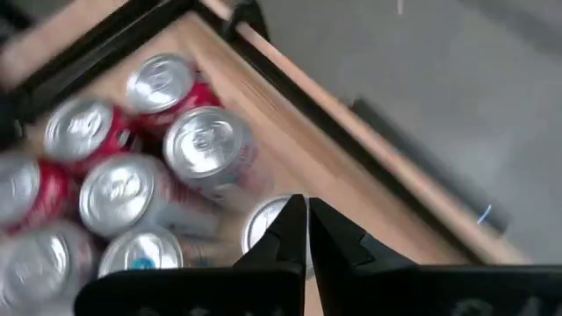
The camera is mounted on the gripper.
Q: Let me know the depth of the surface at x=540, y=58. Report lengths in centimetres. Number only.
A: 125.3
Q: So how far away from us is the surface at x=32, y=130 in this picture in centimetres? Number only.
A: 42.6
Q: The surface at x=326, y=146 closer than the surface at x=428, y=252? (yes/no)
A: no
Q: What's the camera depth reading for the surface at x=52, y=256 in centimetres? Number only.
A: 18.5
